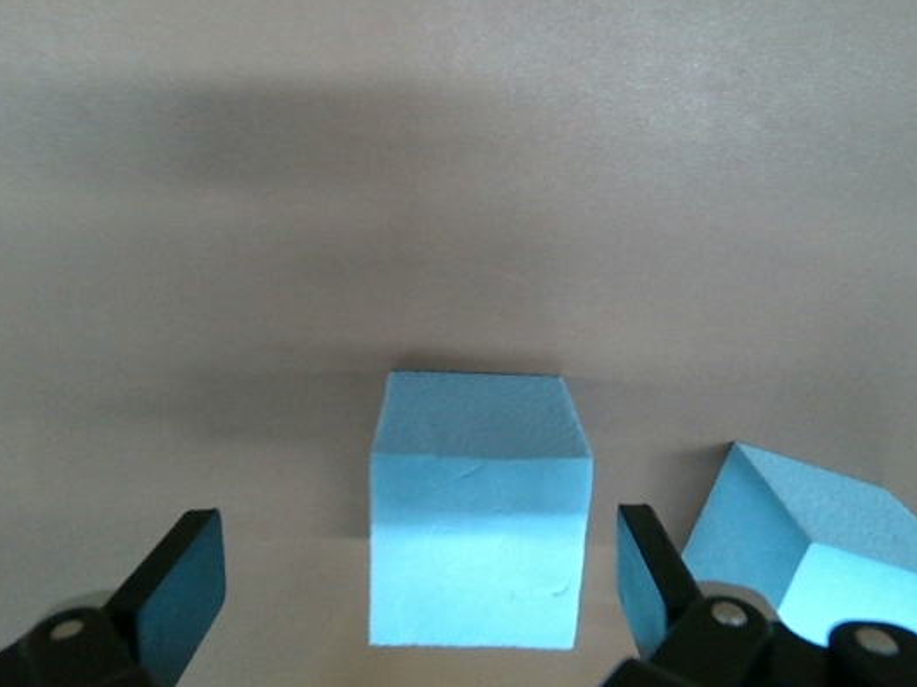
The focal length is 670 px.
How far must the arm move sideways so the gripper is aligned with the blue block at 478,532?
Right by 0.6 inches.
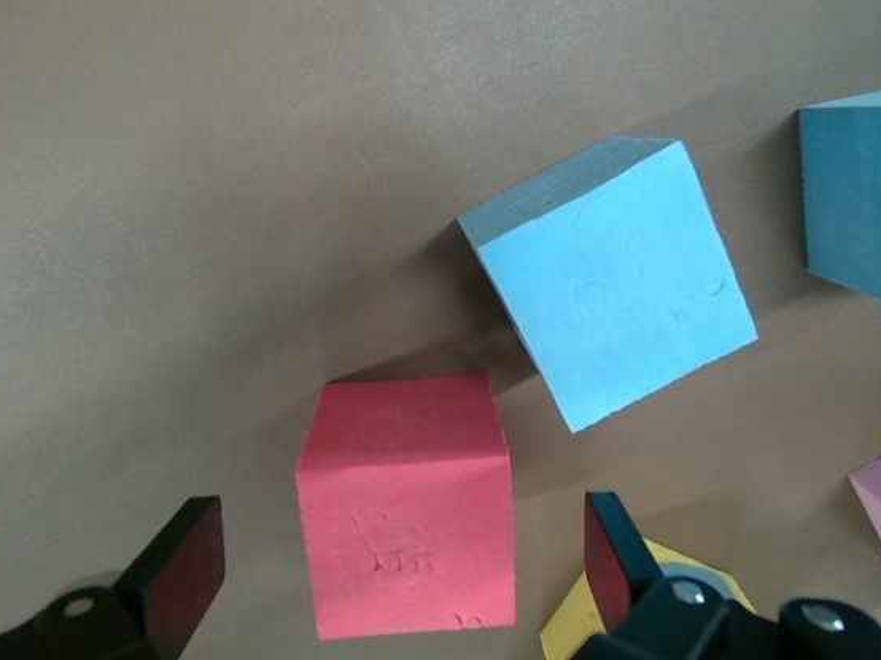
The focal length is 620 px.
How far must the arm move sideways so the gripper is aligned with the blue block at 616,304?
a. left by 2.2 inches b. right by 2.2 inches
b.
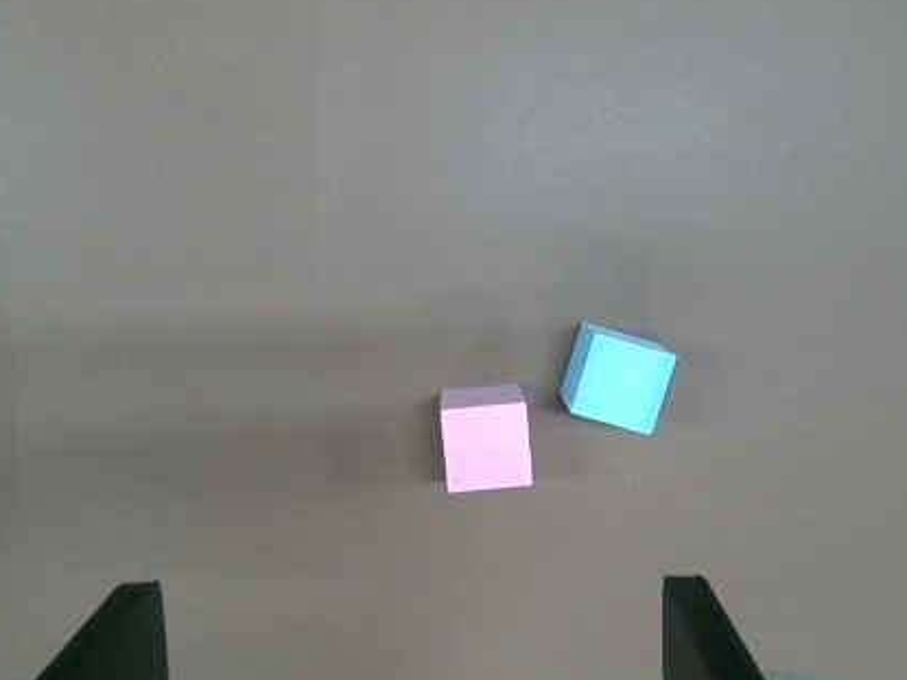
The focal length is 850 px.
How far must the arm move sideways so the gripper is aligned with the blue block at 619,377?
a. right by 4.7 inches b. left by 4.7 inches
a.
